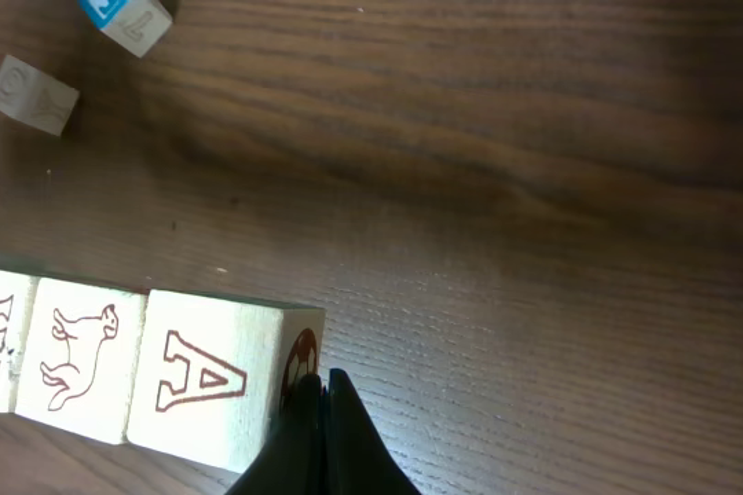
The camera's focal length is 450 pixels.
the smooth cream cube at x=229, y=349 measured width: 29 mm
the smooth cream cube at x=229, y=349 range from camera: 79 mm
